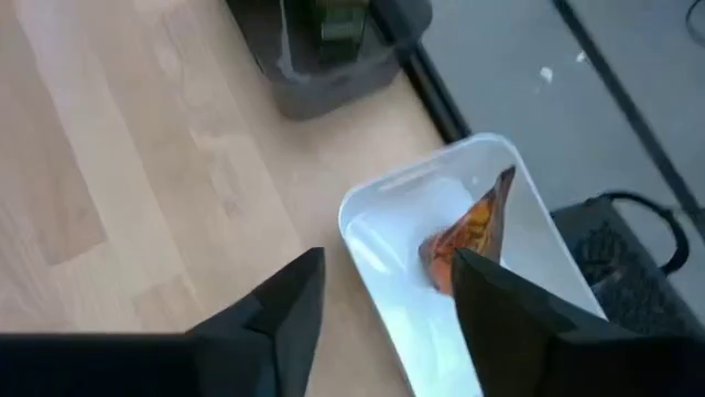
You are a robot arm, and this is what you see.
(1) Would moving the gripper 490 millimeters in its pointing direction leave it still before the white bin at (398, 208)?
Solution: No
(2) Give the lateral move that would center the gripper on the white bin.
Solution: 28 millimeters to the right
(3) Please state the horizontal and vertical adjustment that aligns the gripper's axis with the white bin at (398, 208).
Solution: 28 millimeters to the right; 61 millimeters down
